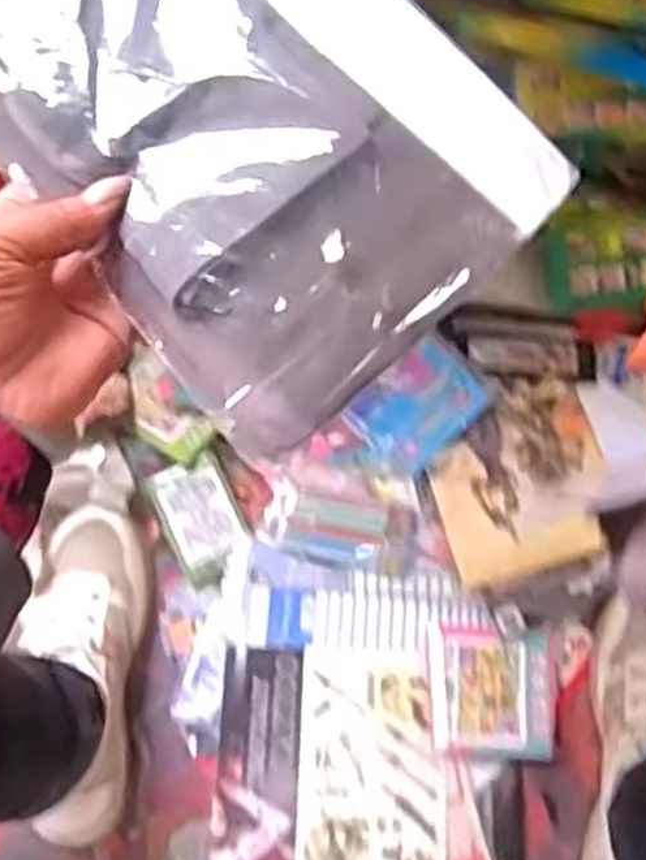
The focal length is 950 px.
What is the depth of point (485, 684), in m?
0.711
